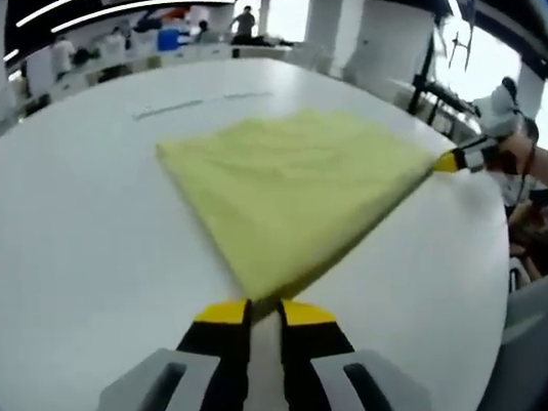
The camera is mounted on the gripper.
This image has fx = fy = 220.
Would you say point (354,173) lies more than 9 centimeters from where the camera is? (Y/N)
Y.
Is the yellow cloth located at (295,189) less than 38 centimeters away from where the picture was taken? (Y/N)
Y.
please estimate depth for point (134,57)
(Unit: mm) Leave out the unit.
1381
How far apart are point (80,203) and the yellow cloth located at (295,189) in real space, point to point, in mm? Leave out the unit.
211
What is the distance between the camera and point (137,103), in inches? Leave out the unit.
13.7
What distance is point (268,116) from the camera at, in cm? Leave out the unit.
32.5
